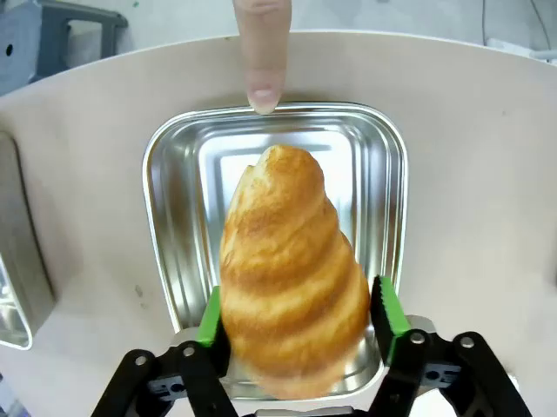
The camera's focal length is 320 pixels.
Query: what is distance between the container at 197,155 and the grey stool at 45,26
(Unit: mm) Reply in plain English.
Result: ~816 millimeters
Query: Could you figure out which of the container at 197,155 and the bread is farther away? Reply in plain English.
Result: the container
Query: Tell me the width of the bread in the real world. (Unit: mm) Reply in plain English.
Result: Around 51 millimeters across.
